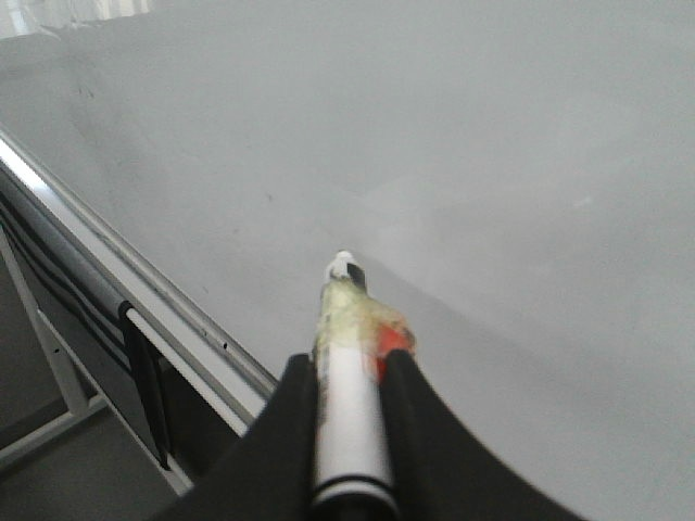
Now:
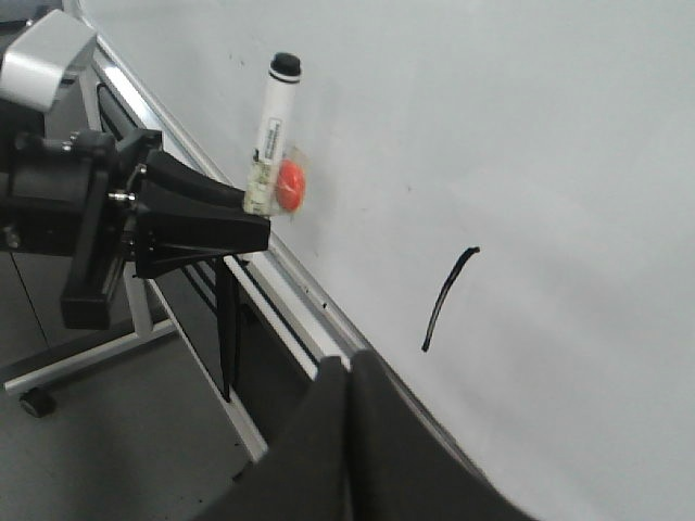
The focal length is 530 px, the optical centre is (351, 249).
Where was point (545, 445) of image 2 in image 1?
hidden
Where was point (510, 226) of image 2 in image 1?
[371, 218]
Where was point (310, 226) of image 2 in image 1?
[192, 260]
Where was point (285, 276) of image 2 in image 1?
[186, 321]
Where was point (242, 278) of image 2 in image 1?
[149, 332]
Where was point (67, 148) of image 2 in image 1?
moved
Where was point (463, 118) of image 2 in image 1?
[300, 107]
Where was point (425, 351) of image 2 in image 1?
hidden
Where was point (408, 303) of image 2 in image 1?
[300, 326]
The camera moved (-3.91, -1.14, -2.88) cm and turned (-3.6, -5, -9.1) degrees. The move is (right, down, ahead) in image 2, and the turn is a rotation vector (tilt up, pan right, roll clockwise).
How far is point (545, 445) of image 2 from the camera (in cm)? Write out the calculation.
In image 1: hidden, so can't triangulate
Depth ≈ 24.5 cm
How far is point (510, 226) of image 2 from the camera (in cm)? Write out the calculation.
In image 1: (371, 218)
Lens distortion: small
Corrected for the turn = (371, 218) rotated by (3.6, 5, 9.1) degrees = (425, 191)
Disparity in x = 425 − 510 = -85 px
Pixels from centre = 425 − 351 = 74 px
Depth = (focal length × move right − pixels from centre × move ahead) / disparity = (530 × (-3.91) − 74 × (-2.88)) / (-85) = (-2072.3 − (-213.12)) / (-85) = -1859.18 / (-85) = 21.9 cm
